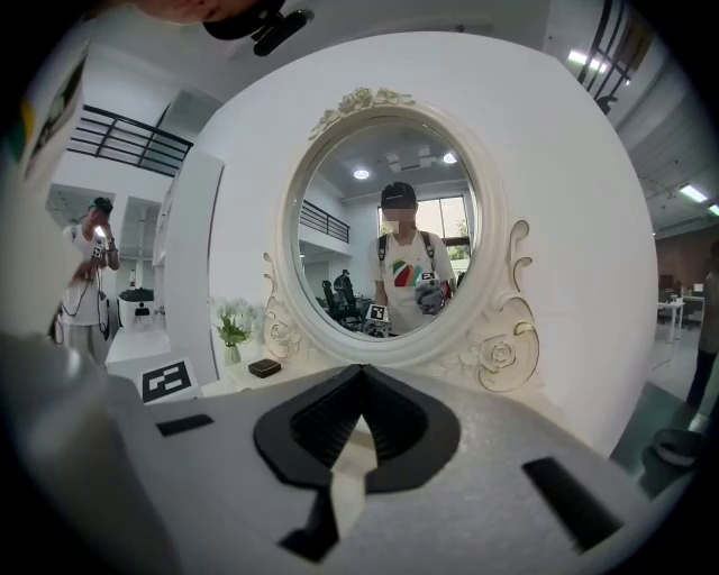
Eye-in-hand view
The z-distance from the camera to pixel (267, 377) is 36 cm.
The front-to-back separation from pixel (489, 326) back to pixel (318, 289) is 19 cm.
The distance between the lens and pixel (353, 341) is 37 cm.
Judging by eye, pixel (297, 338) is 42 cm from the camera.
The estimated depth of pixel (388, 323) from the camera is 36 cm.
